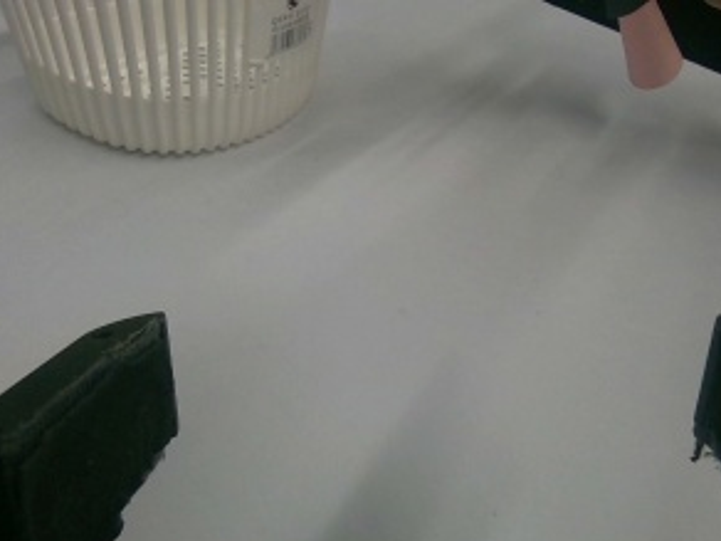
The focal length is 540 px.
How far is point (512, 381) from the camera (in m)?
0.215
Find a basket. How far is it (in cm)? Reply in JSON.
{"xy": [166, 67], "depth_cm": 22.0}
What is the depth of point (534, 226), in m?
0.287
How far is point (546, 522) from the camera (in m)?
0.179
